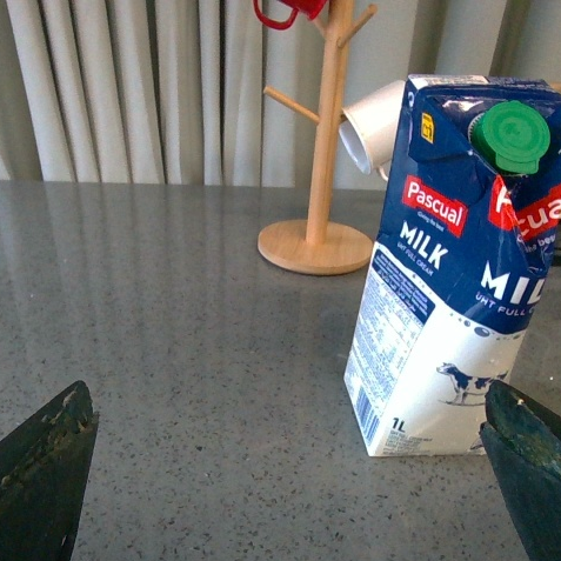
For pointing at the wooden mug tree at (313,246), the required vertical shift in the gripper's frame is down.
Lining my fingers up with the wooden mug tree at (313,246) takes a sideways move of 73 millimeters to the right.
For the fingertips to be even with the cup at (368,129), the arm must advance 372 millimeters.
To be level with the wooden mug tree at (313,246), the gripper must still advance 386 millimeters.
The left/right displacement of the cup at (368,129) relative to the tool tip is 113 millimeters to the right.
